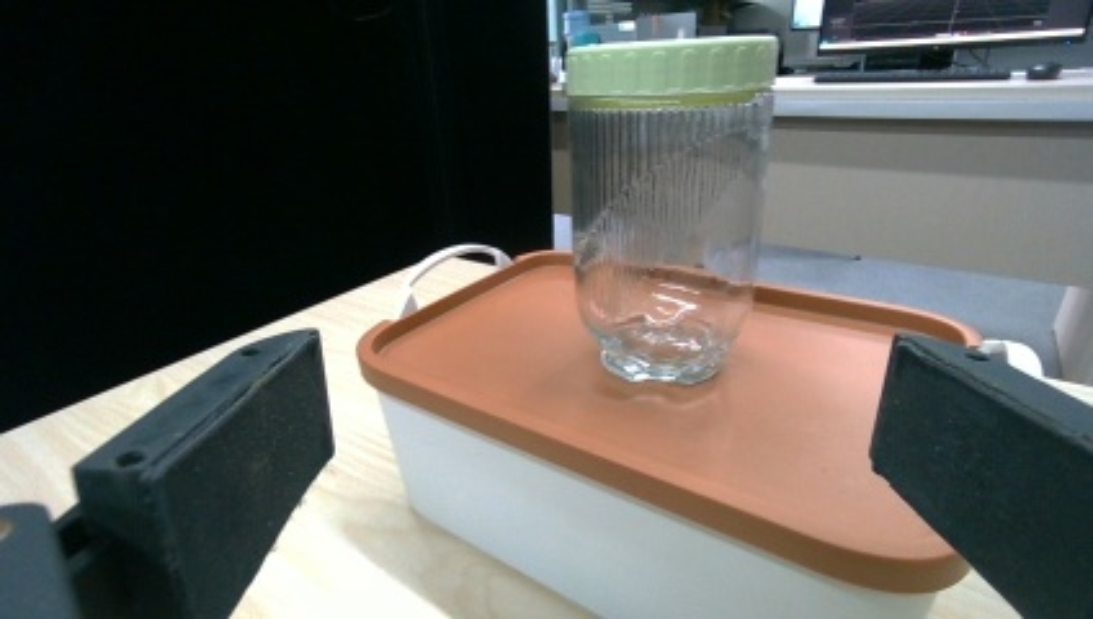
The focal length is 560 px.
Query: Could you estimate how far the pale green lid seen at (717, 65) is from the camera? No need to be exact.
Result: roughly 184 mm
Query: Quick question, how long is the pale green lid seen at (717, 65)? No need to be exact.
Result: roughly 73 mm
